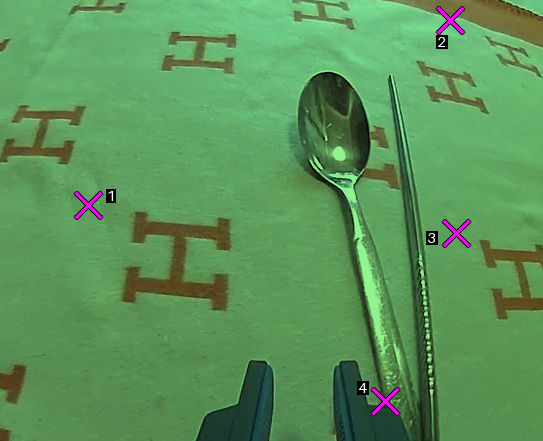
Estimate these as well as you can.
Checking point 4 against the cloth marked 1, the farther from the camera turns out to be the cloth marked 1.
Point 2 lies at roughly 338 mm from the camera.
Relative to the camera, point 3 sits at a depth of 213 mm.
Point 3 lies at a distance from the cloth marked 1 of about 185 mm.
